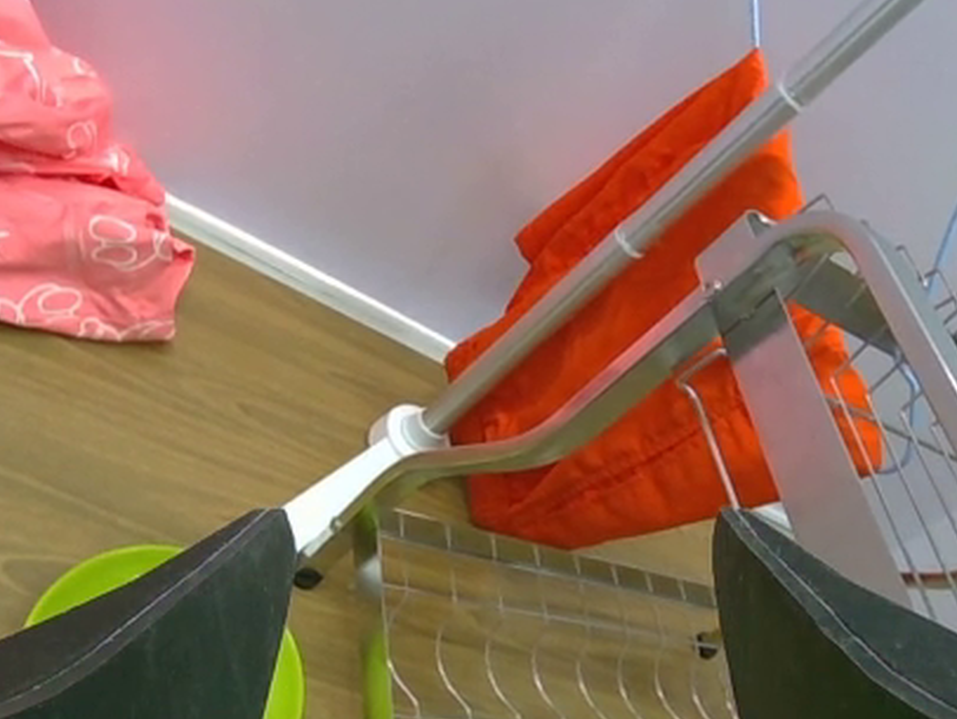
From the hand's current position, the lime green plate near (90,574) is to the left.
